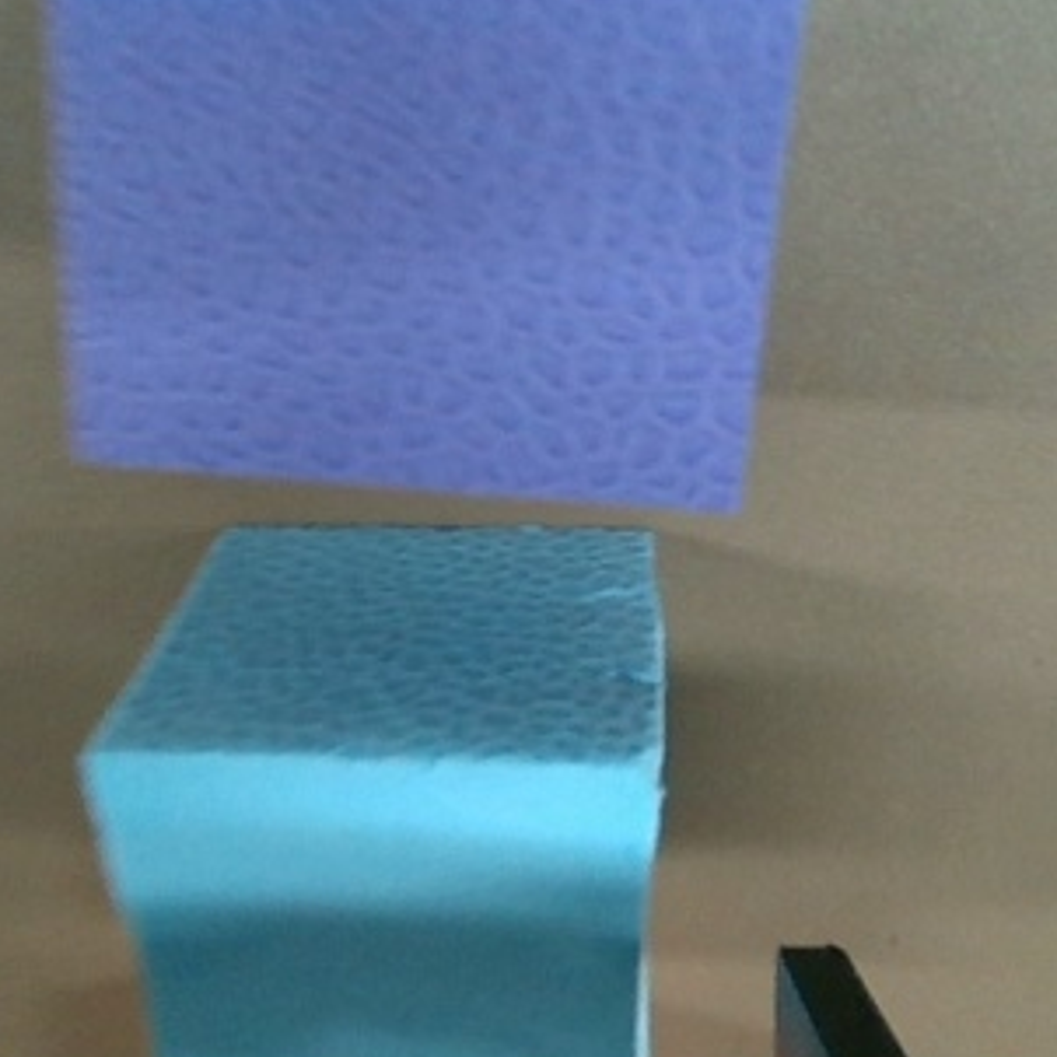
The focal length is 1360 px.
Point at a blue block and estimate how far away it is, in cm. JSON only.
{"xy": [372, 775], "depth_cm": 14.3}
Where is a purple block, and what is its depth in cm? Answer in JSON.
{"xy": [428, 29], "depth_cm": 16.6}
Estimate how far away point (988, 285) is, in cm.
17.1
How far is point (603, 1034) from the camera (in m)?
0.151
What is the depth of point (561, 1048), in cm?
15.3
